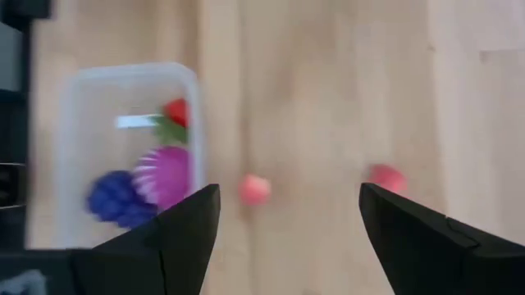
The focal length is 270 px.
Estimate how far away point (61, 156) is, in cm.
27.6
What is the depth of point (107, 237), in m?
0.267
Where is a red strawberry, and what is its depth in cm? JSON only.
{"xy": [175, 109], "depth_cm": 27.3}
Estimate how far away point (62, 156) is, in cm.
27.6
